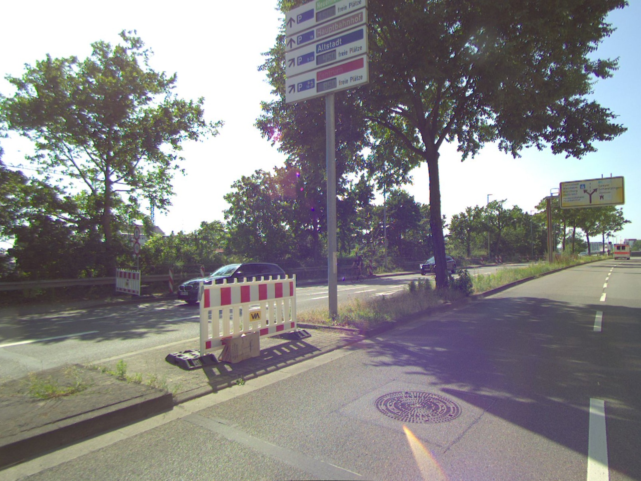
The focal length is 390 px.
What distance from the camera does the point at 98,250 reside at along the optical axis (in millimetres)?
18020

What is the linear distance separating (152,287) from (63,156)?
849 cm

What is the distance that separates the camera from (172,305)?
43.0ft

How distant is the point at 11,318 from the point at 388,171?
13998 mm

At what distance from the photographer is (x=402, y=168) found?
17175 mm

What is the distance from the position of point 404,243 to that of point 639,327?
3888 centimetres

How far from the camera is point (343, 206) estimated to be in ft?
100

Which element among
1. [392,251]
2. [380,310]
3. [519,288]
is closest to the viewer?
[380,310]

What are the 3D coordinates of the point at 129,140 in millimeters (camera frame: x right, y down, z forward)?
(-10507, -5292, 21964)

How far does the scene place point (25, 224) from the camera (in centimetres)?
1774

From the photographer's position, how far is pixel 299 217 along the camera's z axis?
3219 centimetres

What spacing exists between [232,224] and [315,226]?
6636 mm

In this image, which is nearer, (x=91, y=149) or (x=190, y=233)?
(x=91, y=149)

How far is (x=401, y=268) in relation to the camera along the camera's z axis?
35.9 metres

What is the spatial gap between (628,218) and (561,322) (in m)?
85.0

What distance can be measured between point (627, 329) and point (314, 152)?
8689 mm

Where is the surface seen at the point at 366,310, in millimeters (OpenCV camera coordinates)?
(1018, 1499, 8731)

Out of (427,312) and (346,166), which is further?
(346,166)

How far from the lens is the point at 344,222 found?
33.6m

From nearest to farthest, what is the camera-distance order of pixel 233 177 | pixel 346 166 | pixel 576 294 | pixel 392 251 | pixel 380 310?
pixel 380 310, pixel 576 294, pixel 346 166, pixel 233 177, pixel 392 251

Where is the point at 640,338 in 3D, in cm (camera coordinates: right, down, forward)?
(546, 160, 659)

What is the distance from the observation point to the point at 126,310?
12.0 m

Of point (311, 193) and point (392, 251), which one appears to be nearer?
point (311, 193)
